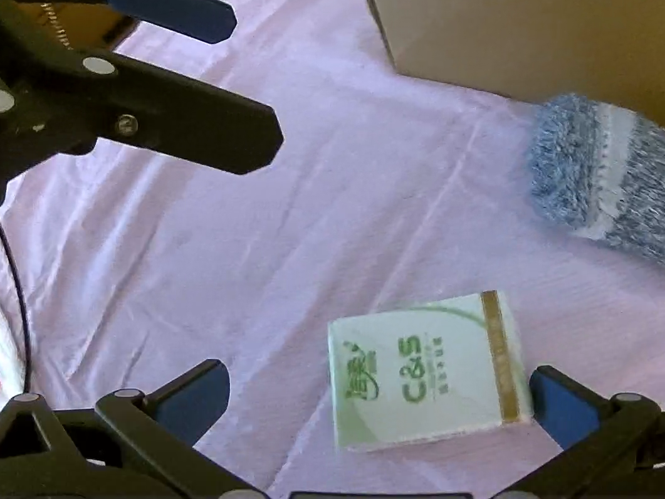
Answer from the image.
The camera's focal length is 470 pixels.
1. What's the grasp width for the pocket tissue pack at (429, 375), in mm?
That'd be about 62 mm.
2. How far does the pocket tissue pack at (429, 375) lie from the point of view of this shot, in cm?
14.3 cm, roughly.
